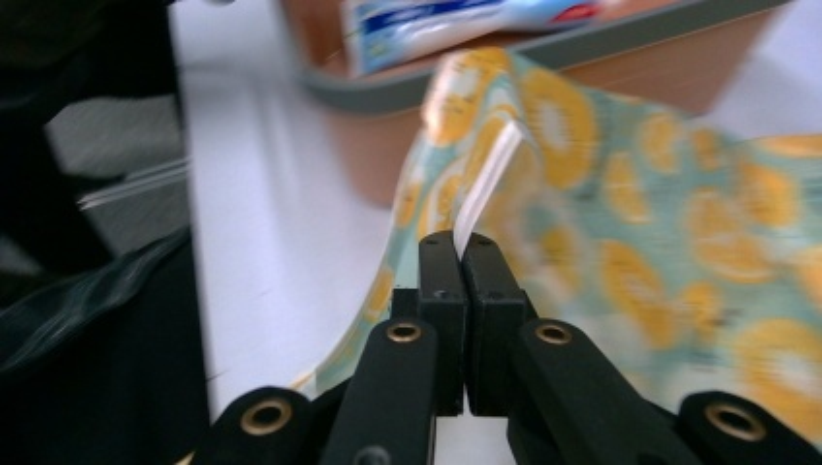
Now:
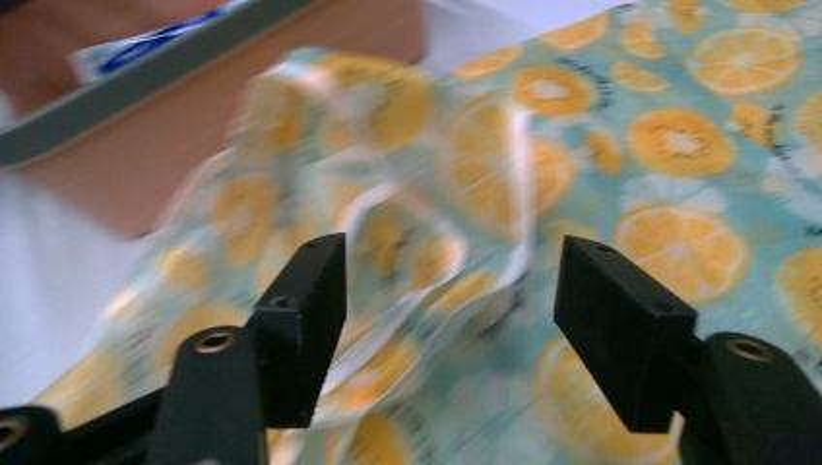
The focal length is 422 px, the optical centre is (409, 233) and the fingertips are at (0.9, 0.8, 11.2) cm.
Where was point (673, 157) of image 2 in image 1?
out of view
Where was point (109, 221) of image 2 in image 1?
[364, 188]
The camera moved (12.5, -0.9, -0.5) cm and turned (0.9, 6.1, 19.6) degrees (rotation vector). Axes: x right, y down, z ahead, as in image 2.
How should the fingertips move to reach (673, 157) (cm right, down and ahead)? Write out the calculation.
Match in image 1: out of view, so can't triangulate
Estimated depth ≈ 18.6 cm
Right of the camera ≈ 11.8 cm
Down from the camera ≈ -3.4 cm
From the fingertips = (right, down, depth) − fingertips = (11.8, -3.4, 18.6) − (0.9, 0.8, 11.2) = (10.9, -4.2, 7.4) cm
Between the fingers? no
